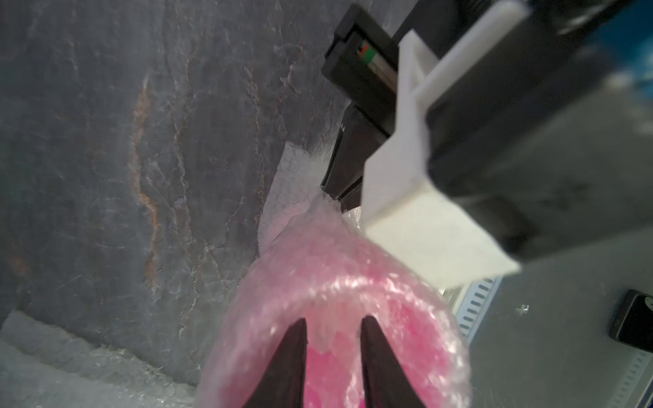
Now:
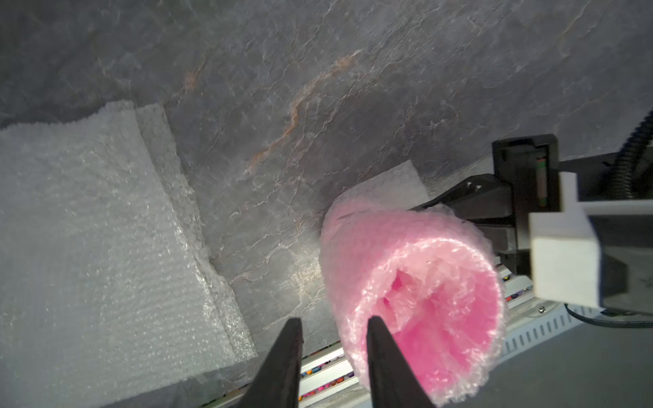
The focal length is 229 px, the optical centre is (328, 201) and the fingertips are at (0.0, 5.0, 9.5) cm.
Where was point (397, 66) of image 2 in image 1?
[198, 56]
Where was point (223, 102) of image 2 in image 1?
[70, 253]
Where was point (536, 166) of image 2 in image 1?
[365, 61]
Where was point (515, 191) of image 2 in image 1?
[366, 110]
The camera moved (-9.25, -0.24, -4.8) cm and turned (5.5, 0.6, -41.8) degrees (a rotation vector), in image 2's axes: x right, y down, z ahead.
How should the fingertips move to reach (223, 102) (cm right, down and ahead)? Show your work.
Same point in image 1: (70, 253)
Lens distortion: small
With the camera's turn undone = (70, 253) rotated by (-5.5, -0.6, 41.8) degrees = (92, 87)
Disparity in x = 92 - 223 = -131 px
Pixels from centre = 92 - 328 = -236 px
Depth = (focal length * move right - pixels from centre * move ahead) / disparity = (229 * (-9.25) - (-236) * (-4.8)) / (-131) = (-2118.25 - 1132.8) / (-131) = -3251.05 / (-131) = 24.8 cm
Right of the camera ~ -11.3 cm
Down from the camera ~ -10.0 cm
From the fingertips = (right, down, depth) - fingertips = (-11.3, -10.0, 24.8) - (0.0, 5.0, 9.5) = (-11.3, -15.0, 15.3) cm
Between the fingers? no
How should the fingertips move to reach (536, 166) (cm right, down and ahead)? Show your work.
Same point in image 1: (365, 61)
Lens distortion: small
With the camera's turn undone = (365, 61) rotated by (-5.5, -0.6, 41.8) degrees = (434, 144)
Disparity in x = 434 - 536 = -102 px
Pixels from centre = 434 - 328 = 106 px
Depth = (focal length * move right - pixels from centre * move ahead) / disparity = (229 * (-9.25) - 106 * (-4.8)) / (-102) = (-2118.25 - (-508.8)) / (-102) = -1609.45 / (-102) = 15.8 cm
Right of the camera ~ 14.4 cm
Down from the camera ~ -2.2 cm
From the fingertips = (right, down, depth) - fingertips = (14.4, -2.2, 15.8) - (0.0, 5.0, 9.5) = (14.4, -7.2, 6.3) cm
Between the fingers? no
